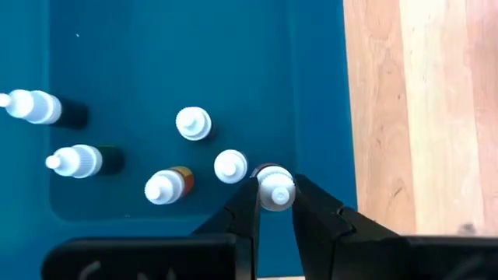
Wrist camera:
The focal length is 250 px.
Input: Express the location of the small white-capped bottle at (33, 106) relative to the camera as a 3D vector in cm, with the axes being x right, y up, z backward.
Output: (-11.8, 1.9, -13.3)
